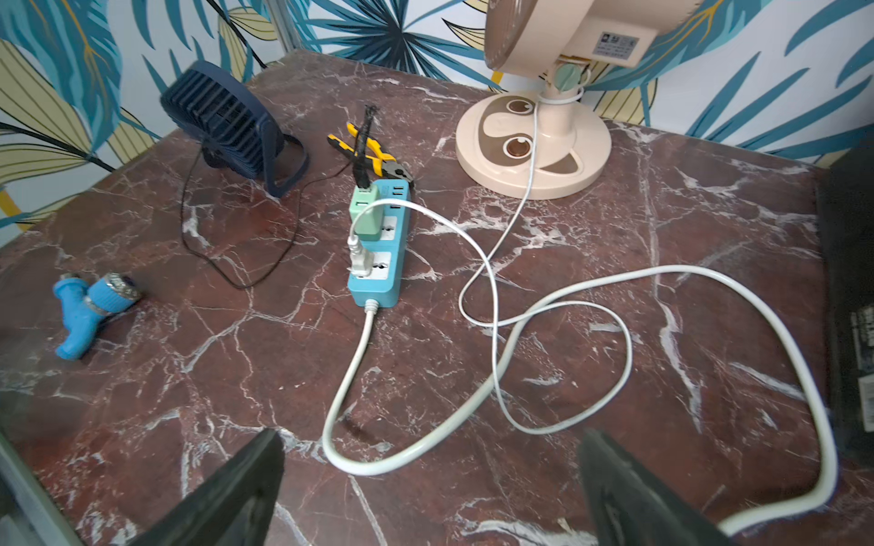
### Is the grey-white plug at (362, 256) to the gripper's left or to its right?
Left

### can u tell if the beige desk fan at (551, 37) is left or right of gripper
Right

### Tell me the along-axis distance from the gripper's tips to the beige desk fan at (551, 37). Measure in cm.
25.3 cm

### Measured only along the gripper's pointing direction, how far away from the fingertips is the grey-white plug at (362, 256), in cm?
22.2 cm

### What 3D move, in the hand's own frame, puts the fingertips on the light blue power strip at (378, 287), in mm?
55 mm left / 69 mm down / 212 mm forward

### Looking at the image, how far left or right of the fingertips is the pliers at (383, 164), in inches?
2.7 in left

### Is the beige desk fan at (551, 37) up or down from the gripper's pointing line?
Up

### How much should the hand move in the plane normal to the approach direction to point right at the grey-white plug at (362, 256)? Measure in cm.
7.1 cm left / 4.2 cm down

